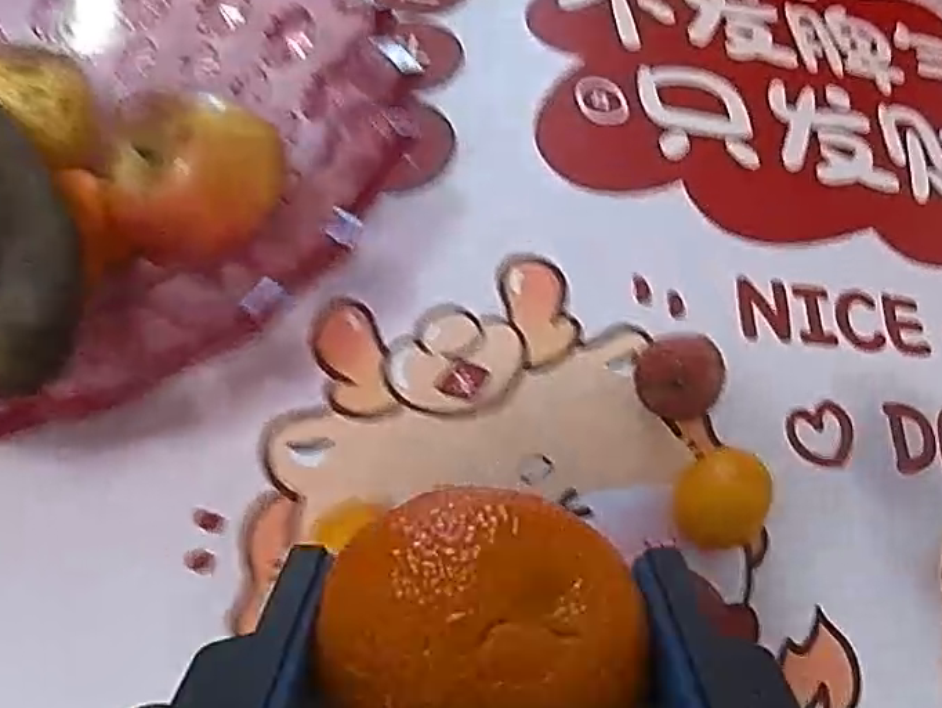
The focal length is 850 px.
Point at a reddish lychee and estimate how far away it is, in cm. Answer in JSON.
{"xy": [678, 371], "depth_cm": 28.8}
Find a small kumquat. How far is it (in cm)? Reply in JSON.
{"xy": [723, 495], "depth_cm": 26.2}
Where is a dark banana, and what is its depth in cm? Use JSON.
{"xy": [22, 237], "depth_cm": 24.8}
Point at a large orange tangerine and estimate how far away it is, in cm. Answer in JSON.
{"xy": [478, 651], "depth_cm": 8.9}
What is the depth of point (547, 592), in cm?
9.6
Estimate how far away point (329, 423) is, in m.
0.29
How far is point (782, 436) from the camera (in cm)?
30.5
